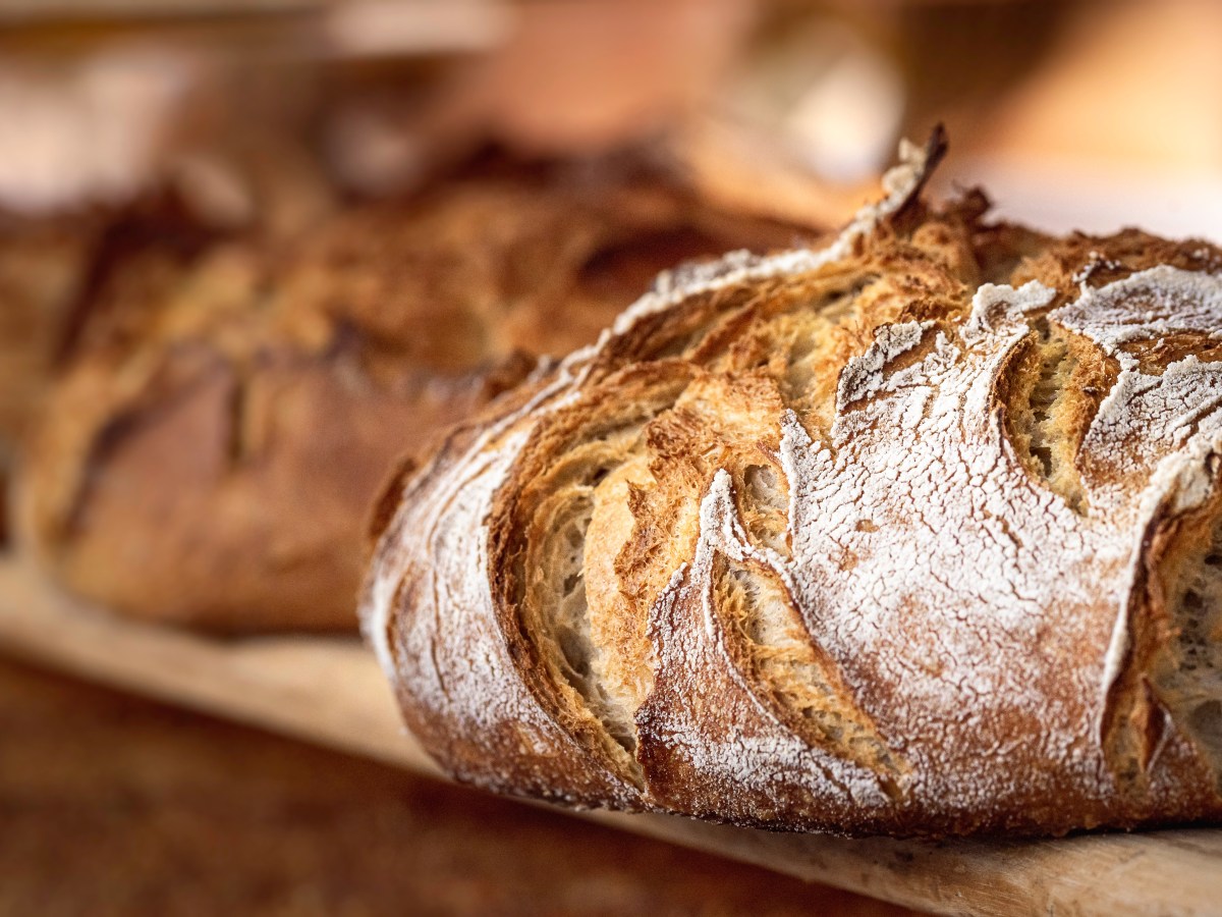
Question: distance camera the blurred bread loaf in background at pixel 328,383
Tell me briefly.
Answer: Roughly 19.5 in from the viewpoint.

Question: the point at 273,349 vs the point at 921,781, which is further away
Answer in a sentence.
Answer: The point at 273,349 is the farther one.

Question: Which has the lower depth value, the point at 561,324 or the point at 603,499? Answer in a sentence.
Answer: The point at 603,499 is closer to the camera.

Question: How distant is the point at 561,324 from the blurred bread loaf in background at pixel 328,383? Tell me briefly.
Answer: approx 2.5 in

